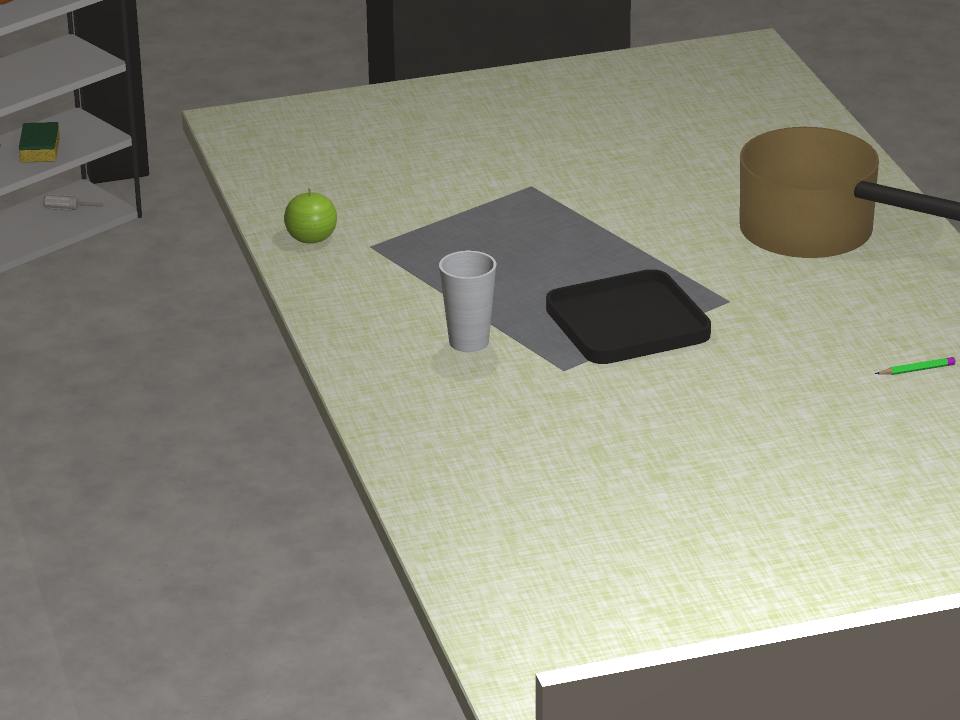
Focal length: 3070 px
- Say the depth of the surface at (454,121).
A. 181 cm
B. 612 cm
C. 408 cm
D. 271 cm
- C
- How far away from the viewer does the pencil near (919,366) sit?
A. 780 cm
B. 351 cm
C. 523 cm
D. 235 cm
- B
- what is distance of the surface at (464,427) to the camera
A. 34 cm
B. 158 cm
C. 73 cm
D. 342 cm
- D
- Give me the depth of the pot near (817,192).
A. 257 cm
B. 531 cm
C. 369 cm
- C
